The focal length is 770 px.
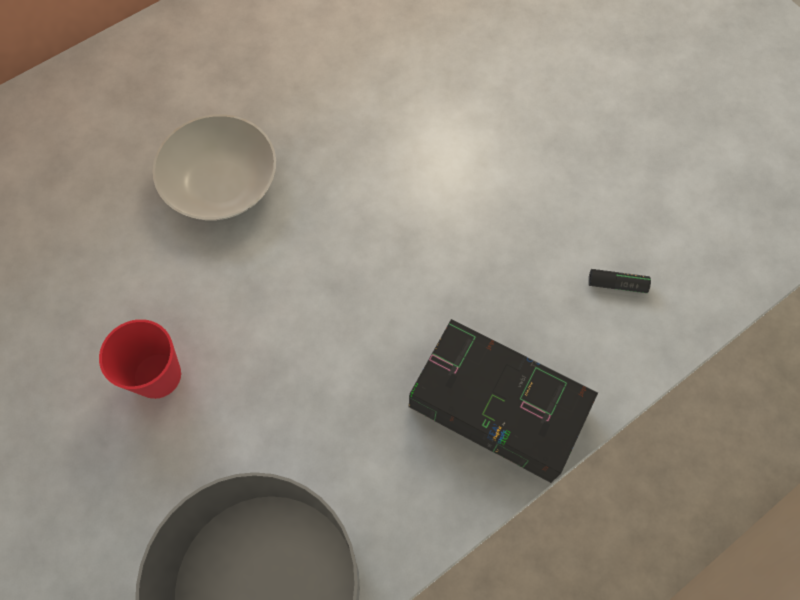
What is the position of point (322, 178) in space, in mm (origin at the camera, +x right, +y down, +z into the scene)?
(-100, -157, 995)

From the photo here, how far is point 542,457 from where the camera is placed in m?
0.800

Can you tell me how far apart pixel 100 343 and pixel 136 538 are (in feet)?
0.758

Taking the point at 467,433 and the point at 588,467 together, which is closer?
the point at 467,433

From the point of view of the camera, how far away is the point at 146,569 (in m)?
0.712

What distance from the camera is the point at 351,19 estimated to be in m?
1.096

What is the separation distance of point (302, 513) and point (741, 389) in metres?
1.372

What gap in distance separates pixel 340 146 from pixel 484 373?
0.374 meters

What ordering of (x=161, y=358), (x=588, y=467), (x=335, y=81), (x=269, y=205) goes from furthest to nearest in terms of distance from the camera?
(x=588, y=467), (x=335, y=81), (x=269, y=205), (x=161, y=358)

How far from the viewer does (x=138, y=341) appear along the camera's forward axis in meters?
0.864

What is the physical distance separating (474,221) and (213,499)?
455mm

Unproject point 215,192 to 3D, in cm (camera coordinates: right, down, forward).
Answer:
(-23.5, -13.7, 98.2)

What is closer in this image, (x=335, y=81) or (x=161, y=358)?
(x=161, y=358)

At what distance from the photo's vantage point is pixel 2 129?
1.022 m

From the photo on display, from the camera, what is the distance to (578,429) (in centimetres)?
81.1

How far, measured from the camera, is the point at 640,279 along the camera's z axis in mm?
919

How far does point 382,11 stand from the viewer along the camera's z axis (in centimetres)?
110.2
